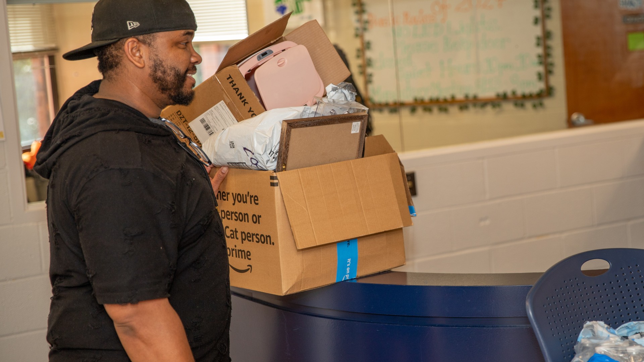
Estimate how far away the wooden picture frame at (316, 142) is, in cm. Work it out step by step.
Edge pixels: (279, 146), (365, 136)
True span: about 24.2 cm
Apparent span = sqrt((365 - 279)^2 + (146 - 136)^2) = 87 px
Focal length: about 1230 px
Distance = focal length * true span / apparent span = 1230 * 24.2 / 87 = 342.1 cm
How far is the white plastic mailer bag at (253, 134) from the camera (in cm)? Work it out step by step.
Edge pixels: (202, 149), (305, 106)
True span: about 31.2 cm
Apparent span = sqrt((305 - 202)^2 + (149 - 106)^2) = 112 px
Distance = focal length * true span / apparent span = 1230 * 31.2 / 112 = 342.6 cm
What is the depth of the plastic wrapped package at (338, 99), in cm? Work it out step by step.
Edge pixels: (301, 113), (368, 108)
True span: about 19.2 cm
Apparent span = sqrt((368 - 301)^2 + (113 - 108)^2) = 67 px
Distance = focal length * true span / apparent span = 1230 * 19.2 / 67 = 352.5 cm
